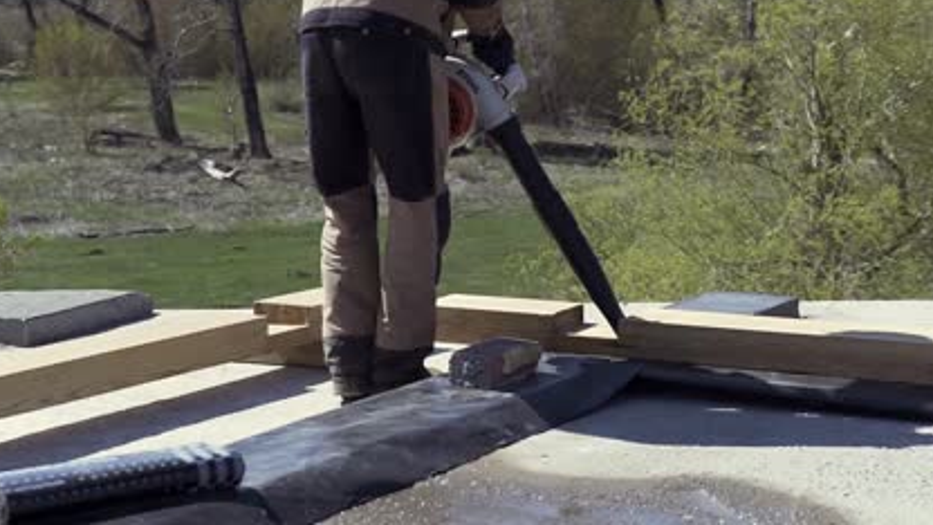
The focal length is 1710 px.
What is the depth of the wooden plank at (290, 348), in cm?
523.8
